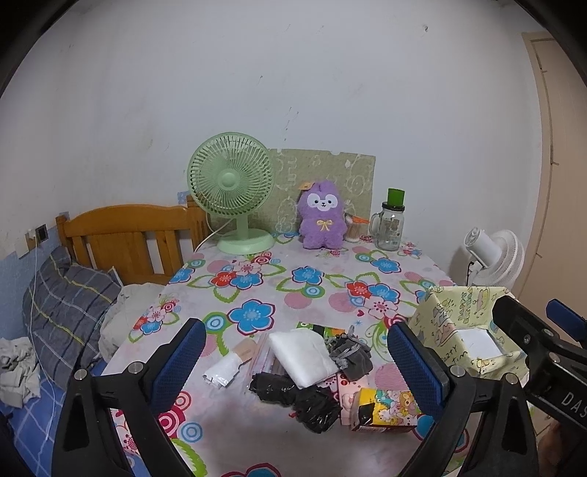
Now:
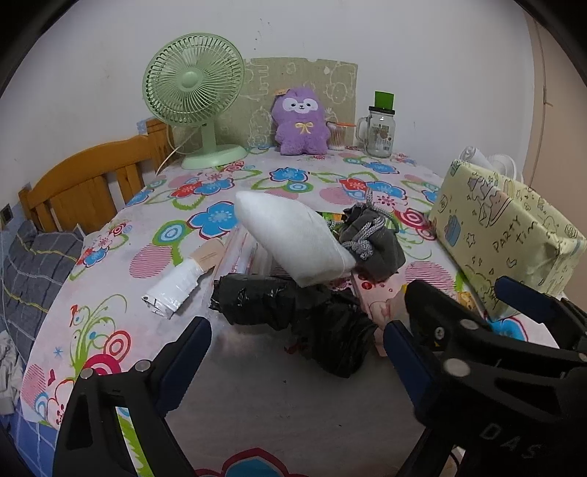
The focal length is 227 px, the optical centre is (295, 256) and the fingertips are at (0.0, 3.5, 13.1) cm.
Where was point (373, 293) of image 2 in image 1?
[346, 388]
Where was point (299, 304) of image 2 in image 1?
[297, 398]
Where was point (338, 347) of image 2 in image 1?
[316, 419]
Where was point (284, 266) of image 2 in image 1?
[291, 378]
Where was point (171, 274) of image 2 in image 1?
[221, 362]
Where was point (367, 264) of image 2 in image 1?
[344, 371]
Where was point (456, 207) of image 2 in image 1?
[424, 325]
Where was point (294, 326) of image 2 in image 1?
[294, 406]
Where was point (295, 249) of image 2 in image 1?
[300, 372]
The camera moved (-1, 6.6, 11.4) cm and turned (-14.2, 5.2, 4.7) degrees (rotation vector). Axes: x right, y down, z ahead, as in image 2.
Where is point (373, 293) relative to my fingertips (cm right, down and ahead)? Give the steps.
Same point in image 1: (346, 388)
Lens distortion: too large to triangulate
Estimated depth ≈ 16.8 cm
Right of the camera ≈ 6.1 cm
Down from the camera ≈ 2.9 cm
Offset = (right, down, depth) - fingertips = (6.1, 2.9, 16.8) - (0.0, 3.5, 13.1) = (6.1, -0.6, 3.7) cm
Would closing now pinch that exact spot? no
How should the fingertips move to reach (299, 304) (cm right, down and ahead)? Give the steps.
Same point in image 1: (297, 398)
Lens distortion: too large to triangulate
Estimated depth ≈ 11.6 cm
Right of the camera = (x - centre x) · depth / focal length = (299 - 295) · 11.6 / 227 = 0.2 cm
Down from the camera = (y - centre y) · depth / focal length = (304 - 256) · 11.6 / 227 = 2.5 cm
Offset = (right, down, depth) - fingertips = (0.2, 2.5, 11.6) - (0.0, 3.5, 13.1) = (0.2, -1.0, -1.5) cm
Would closing now pinch that exact spot? maybe
